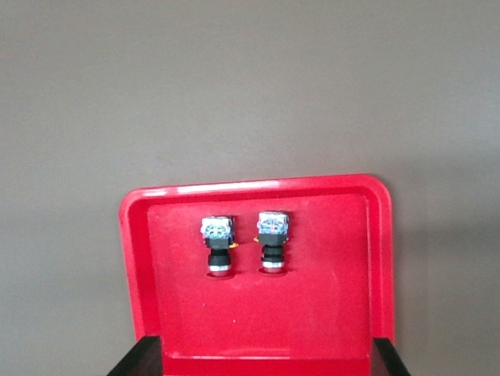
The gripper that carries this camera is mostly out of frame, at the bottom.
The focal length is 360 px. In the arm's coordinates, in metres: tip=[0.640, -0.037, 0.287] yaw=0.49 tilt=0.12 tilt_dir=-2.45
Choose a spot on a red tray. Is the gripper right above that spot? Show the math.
Red tray: pixel (382, 267)
Where the gripper would land: (307, 248)
Offset right in the picture ≈ 0.089 m
Offset up in the picture ≈ -0.019 m
Picture right, in the arm's axes = (cos(yaw), sin(yaw)) = (cos(0.49), sin(0.49)) = (0.882, 0.471)
Picture up, in the arm's axes = (-sin(yaw), cos(yaw)) = (-0.471, 0.882)
Move = offset right * picture right + offset up * picture up = 0.089 * (0.882, 0.471) + (-0.019) * (-0.471, 0.882) = (0.087, 0.025) m
Target = tip + move = (0.640, -0.037) + (0.087, 0.025) = (0.727, -0.012) m
Length of the move = sqrt(0.087^2 + 0.025^2) = 0.091 m
Lined up (within 0.02 m)? 0.091 >= 0.02, so no
